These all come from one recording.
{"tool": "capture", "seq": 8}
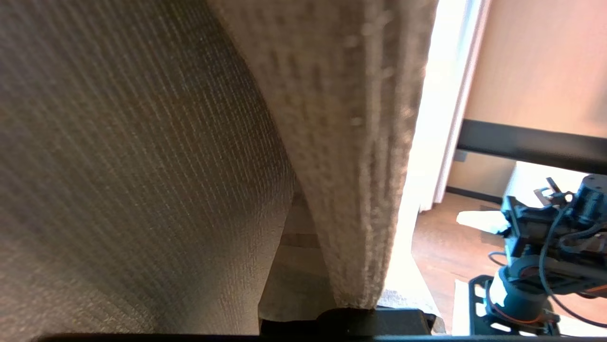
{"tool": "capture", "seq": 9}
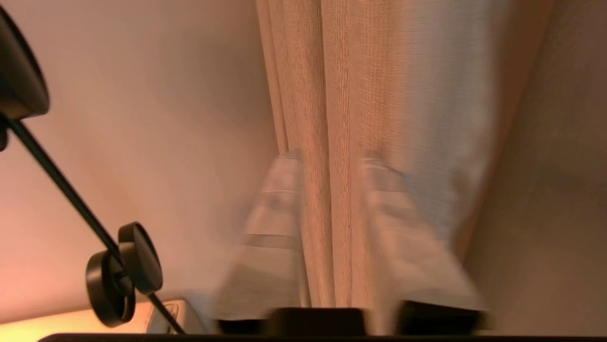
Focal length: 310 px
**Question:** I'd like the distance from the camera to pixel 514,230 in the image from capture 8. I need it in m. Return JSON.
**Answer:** {"estimate_m": 0.456}

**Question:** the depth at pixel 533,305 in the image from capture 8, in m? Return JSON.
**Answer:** {"estimate_m": 0.486}

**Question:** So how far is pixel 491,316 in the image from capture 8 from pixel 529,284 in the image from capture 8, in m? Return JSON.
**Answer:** {"estimate_m": 0.092}

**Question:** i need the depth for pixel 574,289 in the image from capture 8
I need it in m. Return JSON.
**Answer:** {"estimate_m": 0.447}

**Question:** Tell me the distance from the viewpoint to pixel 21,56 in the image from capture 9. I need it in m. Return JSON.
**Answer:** {"estimate_m": 0.289}

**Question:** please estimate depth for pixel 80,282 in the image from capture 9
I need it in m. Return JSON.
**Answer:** {"estimate_m": 0.764}

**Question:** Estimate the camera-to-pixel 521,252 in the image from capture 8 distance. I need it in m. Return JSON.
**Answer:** {"estimate_m": 0.444}

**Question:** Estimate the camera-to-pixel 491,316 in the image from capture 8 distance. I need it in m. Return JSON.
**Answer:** {"estimate_m": 0.522}

